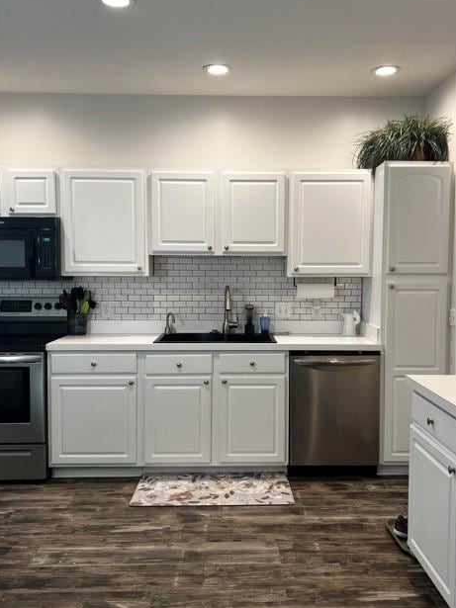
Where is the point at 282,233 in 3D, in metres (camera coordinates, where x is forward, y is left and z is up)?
(3.70, -0.39, 0.50)

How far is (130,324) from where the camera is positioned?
4066mm

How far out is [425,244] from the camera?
3420mm

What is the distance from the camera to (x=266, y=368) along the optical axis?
3.52m

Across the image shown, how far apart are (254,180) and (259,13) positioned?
121 cm

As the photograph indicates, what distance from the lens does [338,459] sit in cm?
352

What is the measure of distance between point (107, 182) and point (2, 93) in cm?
113

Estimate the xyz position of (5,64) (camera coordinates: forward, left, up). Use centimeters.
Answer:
(340, 142, 154)

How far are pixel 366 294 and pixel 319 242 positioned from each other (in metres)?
0.57

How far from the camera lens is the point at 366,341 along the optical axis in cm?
363

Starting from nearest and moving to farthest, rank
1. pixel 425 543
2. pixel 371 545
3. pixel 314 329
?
pixel 425 543
pixel 371 545
pixel 314 329

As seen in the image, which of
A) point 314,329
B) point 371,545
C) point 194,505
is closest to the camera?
point 371,545

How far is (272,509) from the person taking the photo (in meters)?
3.09

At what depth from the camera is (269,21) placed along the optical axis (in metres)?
2.70

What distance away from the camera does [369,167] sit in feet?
12.1

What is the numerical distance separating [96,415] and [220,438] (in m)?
0.84

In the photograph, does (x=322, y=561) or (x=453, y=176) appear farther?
(x=453, y=176)

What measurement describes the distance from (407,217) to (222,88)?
1.60m

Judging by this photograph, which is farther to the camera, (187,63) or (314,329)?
(314,329)

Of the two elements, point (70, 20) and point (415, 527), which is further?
point (70, 20)

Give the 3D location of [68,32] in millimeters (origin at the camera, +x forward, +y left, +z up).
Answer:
(2900, 873, 1494)

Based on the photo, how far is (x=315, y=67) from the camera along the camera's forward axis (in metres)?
3.32

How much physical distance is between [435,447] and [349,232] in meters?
1.92
